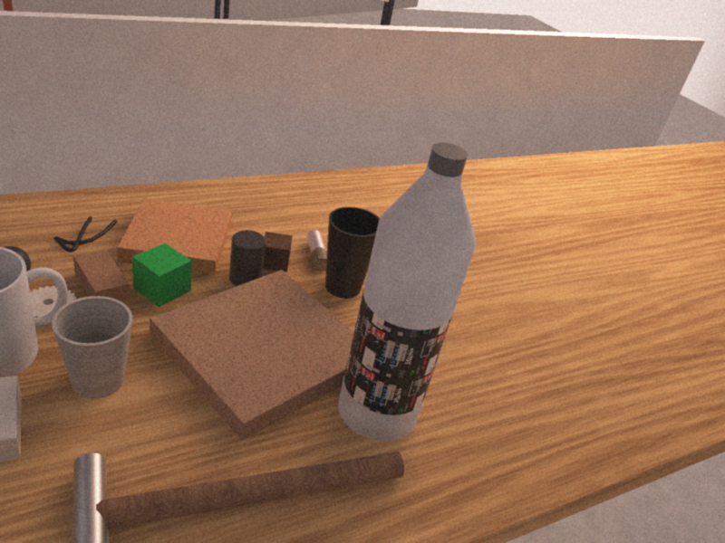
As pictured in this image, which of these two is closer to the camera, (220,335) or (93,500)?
(93,500)

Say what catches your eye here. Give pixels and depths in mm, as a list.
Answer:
- cup (349,250): 802 mm
- hammer (210,494): 566 mm
- bottle (409,300): 569 mm
- box (178,231): 873 mm

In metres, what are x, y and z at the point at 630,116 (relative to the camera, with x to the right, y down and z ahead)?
(0.692, -0.402, 1.690)

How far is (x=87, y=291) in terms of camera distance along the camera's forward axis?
773 mm

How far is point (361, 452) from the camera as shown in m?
0.661

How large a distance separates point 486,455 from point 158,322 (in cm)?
38.2

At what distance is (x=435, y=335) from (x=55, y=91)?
777mm

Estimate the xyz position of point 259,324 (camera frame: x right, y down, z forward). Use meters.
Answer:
(-0.118, 0.061, 0.749)

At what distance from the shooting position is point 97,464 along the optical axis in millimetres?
569

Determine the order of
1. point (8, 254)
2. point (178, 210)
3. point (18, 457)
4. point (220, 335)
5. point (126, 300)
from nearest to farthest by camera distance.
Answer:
point (18, 457), point (8, 254), point (220, 335), point (126, 300), point (178, 210)

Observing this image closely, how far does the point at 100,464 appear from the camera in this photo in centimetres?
57.1

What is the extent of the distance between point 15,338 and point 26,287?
5.1 centimetres

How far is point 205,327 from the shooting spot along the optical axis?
72.9 centimetres

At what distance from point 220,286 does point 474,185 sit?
21.82 inches

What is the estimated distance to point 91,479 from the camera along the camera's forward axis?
55.5 cm

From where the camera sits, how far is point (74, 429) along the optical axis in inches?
24.54

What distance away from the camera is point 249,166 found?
127.0 cm

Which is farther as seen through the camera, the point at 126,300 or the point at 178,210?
the point at 178,210
